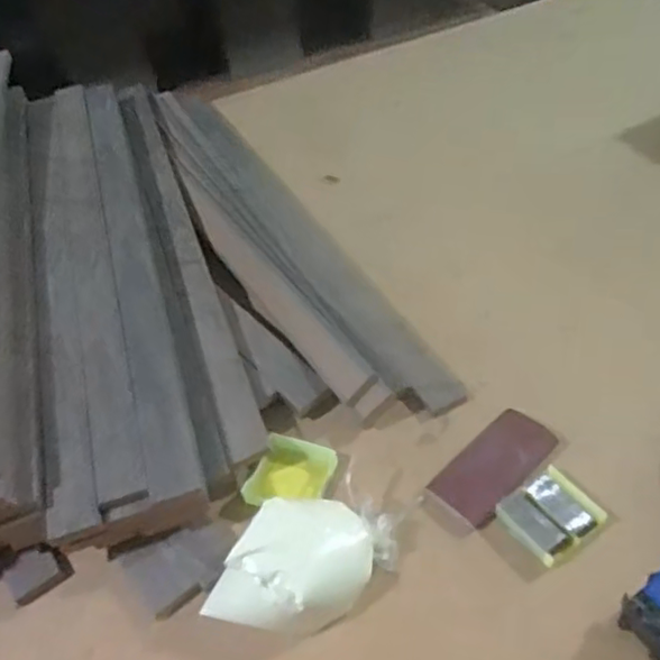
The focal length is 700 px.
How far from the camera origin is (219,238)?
82.2 centimetres

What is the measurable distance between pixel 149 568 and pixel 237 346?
22.8 cm

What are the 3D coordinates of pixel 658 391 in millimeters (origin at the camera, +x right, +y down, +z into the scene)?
(312, 58, 664)

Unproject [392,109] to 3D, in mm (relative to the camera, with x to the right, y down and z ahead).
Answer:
(96, -341, 1081)

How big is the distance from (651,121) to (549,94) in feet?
0.483

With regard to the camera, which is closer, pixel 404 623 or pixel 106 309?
pixel 404 623

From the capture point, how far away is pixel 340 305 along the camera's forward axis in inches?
29.83

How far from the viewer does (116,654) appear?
541 millimetres

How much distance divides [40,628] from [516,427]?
1.418ft

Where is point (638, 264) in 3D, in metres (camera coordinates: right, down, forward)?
(0.352, -0.075, 0.798)

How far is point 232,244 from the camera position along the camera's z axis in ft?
2.683

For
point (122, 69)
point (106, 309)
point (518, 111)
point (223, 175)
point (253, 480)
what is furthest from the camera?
point (122, 69)

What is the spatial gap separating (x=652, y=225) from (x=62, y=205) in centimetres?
71.5

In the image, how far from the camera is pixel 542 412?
0.661 meters

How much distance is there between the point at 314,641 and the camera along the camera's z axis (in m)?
0.521

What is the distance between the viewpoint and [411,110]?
1074mm

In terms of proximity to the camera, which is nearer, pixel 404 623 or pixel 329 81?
pixel 404 623

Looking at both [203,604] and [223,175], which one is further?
[223,175]

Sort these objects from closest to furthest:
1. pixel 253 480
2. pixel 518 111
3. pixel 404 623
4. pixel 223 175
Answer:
pixel 404 623, pixel 253 480, pixel 223 175, pixel 518 111

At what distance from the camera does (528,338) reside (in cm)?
72.6

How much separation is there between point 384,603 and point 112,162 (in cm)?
63.5

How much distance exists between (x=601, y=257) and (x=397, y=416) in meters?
0.338

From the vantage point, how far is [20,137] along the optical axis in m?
0.927
